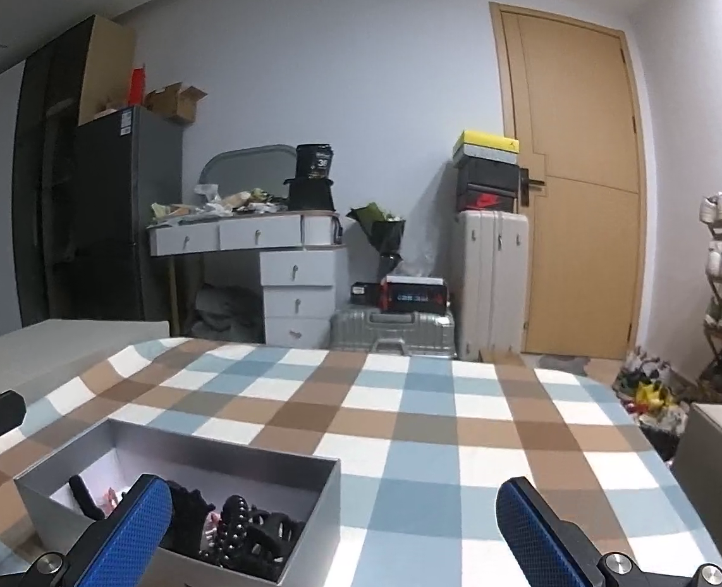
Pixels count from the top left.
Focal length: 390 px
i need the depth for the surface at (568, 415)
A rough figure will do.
roughly 0.38 metres

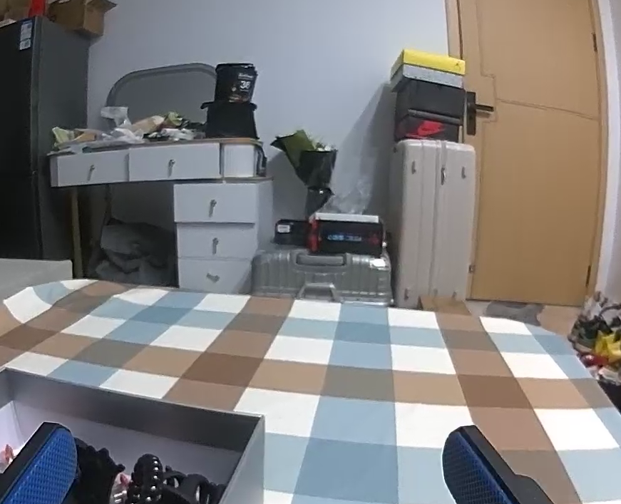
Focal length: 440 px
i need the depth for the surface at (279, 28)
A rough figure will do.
roughly 1.95 metres

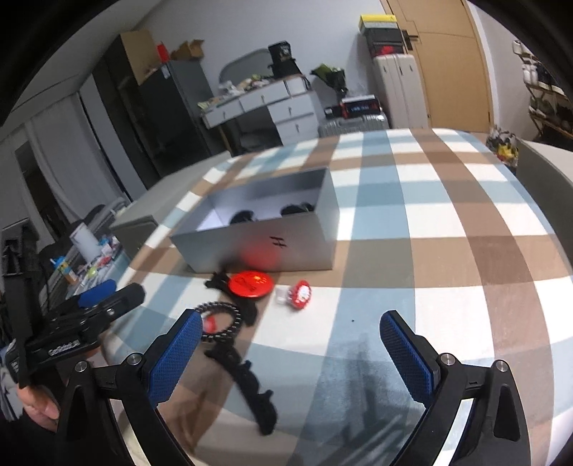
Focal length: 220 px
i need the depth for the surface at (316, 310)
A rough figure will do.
roughly 0.18 metres

